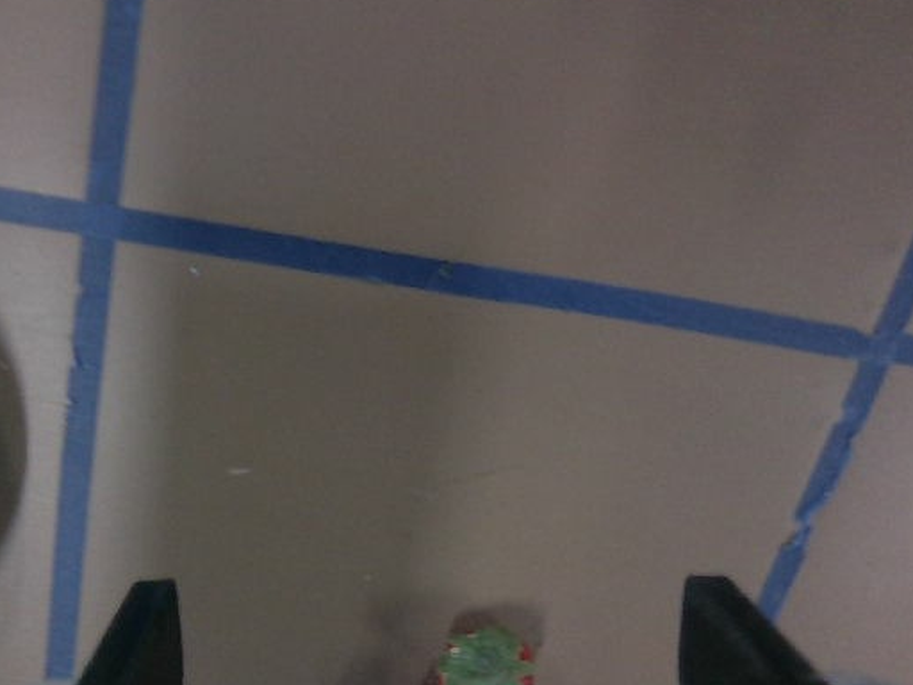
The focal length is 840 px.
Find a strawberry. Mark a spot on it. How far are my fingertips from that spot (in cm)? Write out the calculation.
Where the fingertips would meet: at (427, 601), depth ≈ 15.9 cm
Strawberry: at (485, 668), depth ≈ 26.9 cm
Ahead = object depth - fingertip depth = 26.9 - 15.9 = 11.0 cm
Right of the fingertips ≈ 2.7 cm
Down from the fingertips ≈ 4.8 cm
Total distance = √(ahead² + right² + down²) = √(11.0² + 2.7² + 4.8²) = 12.3 cm
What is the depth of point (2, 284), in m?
0.241
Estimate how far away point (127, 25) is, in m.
0.218
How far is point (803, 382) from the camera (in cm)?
25.8
